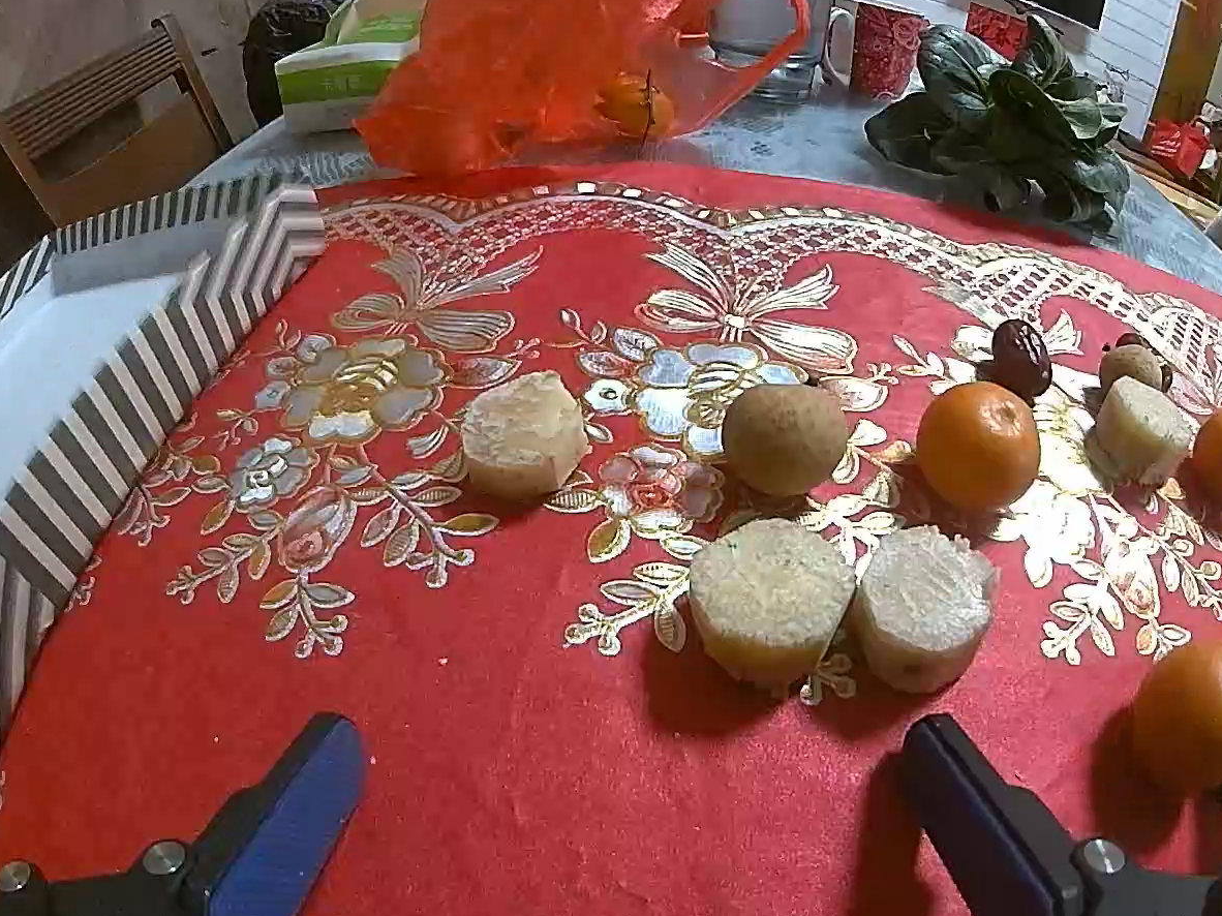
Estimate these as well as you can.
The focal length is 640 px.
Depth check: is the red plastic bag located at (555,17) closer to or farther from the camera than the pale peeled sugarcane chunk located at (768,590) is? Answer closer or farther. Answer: farther
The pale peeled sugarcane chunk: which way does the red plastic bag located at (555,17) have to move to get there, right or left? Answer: right
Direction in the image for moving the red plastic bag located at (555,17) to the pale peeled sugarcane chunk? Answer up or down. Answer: down
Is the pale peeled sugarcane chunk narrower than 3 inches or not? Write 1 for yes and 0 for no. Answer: 1
